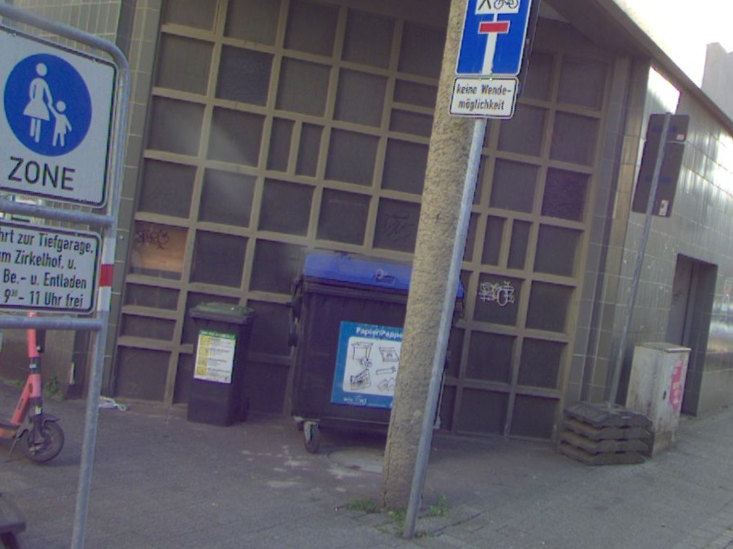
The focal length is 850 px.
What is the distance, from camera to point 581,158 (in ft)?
25.5

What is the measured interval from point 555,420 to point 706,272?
4.27 m

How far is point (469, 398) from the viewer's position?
7.72 meters

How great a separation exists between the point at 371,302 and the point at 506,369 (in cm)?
201

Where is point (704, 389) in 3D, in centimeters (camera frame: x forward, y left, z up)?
(1089, -439, -143)

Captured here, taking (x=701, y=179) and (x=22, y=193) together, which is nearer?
(x=22, y=193)

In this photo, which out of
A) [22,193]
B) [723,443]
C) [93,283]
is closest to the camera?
[22,193]

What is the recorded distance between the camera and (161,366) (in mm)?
7266

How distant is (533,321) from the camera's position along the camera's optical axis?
7785 millimetres

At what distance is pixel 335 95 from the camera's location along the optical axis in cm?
733

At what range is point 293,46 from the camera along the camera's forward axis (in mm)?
7339

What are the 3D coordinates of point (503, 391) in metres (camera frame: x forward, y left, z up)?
(7.68, -1.24, -1.01)

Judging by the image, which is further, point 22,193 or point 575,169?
point 575,169

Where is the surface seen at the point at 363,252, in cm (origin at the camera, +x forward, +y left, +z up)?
(744, 1, 19)

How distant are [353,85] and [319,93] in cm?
30

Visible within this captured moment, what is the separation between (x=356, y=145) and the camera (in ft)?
24.4

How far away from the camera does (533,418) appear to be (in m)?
7.83

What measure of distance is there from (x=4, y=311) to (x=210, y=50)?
4.39 meters

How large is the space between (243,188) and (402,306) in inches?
73.7

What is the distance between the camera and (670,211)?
722cm

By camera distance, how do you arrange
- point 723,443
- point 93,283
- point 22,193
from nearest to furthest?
point 22,193 → point 93,283 → point 723,443

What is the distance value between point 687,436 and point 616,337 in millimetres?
2281
